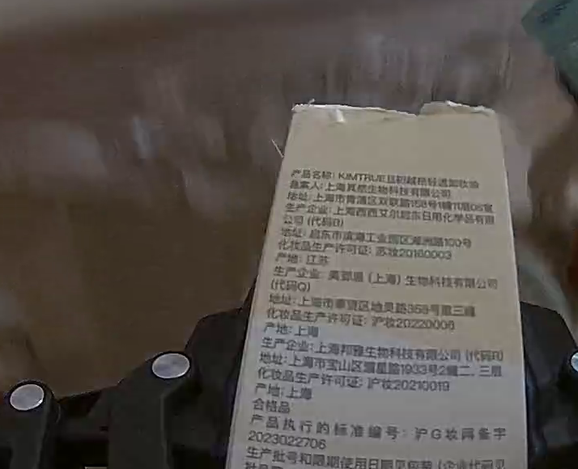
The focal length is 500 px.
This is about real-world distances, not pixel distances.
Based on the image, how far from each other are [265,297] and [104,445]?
0.038 m

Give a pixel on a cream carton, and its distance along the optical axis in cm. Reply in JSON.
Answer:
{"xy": [379, 340], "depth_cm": 7.7}

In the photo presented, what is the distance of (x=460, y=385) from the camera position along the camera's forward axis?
71mm

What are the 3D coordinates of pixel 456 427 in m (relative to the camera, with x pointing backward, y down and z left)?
(-0.068, 0.030, -0.024)

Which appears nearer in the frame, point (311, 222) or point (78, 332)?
point (311, 222)

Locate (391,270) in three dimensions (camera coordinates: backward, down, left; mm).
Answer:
(-83, 6, -17)

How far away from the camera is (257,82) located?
0.744ft

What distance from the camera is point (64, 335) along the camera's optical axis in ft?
1.857

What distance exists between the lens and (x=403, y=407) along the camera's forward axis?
71 mm

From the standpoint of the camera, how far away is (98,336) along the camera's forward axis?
1.869 feet

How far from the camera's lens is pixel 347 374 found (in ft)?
0.245

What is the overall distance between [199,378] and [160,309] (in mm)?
528

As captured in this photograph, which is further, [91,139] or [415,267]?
[91,139]

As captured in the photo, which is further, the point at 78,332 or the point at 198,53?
the point at 78,332

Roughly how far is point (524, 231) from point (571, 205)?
0.086m

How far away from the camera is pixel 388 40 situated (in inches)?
8.93

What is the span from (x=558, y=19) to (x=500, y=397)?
0.340ft

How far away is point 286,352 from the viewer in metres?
0.078
